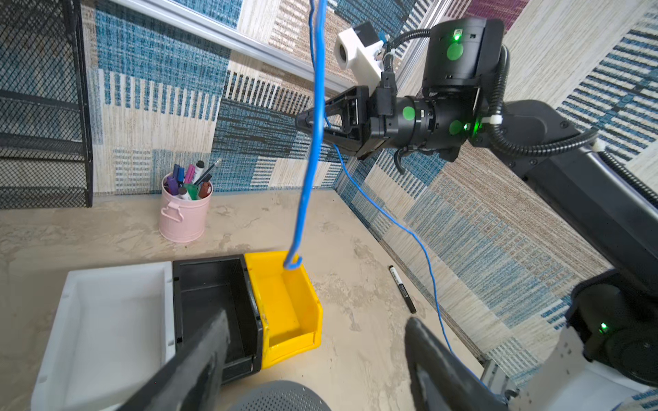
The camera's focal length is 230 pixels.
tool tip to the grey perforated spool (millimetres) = 315
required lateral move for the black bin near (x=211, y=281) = left
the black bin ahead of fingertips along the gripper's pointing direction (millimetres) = 279
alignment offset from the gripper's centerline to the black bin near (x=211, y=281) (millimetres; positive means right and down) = -202, 253
